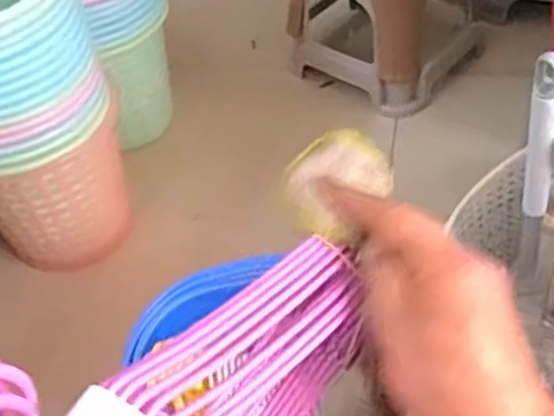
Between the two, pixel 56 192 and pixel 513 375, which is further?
pixel 56 192

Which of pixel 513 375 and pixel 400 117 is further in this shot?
pixel 400 117

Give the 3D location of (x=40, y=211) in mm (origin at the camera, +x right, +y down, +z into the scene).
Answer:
(-336, 4, 1108)

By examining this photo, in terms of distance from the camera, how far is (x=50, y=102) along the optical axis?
1.04 m

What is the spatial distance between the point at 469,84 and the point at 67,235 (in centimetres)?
78.7

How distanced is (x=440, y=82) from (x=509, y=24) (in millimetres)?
191

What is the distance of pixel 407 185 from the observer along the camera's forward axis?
1.24 metres

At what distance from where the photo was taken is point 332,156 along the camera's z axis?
418 mm

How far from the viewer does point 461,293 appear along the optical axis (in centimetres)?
30.7

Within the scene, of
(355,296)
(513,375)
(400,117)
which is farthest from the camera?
(400,117)

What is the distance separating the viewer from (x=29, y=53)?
100.3cm

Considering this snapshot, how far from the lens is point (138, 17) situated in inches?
48.18

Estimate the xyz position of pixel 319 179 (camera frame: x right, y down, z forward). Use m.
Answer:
(0.022, -0.014, 0.383)

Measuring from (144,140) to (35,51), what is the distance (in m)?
0.44

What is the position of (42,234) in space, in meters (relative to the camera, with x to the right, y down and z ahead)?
(-0.346, 0.039, 1.151)

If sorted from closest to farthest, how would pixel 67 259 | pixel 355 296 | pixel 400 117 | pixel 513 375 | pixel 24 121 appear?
pixel 513 375 → pixel 355 296 → pixel 24 121 → pixel 67 259 → pixel 400 117

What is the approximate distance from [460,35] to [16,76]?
821 millimetres

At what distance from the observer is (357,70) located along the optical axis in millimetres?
1400

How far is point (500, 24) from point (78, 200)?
2.879ft

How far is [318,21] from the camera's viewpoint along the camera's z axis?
5.266ft

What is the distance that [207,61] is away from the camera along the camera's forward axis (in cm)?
198.6

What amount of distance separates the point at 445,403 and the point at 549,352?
398mm
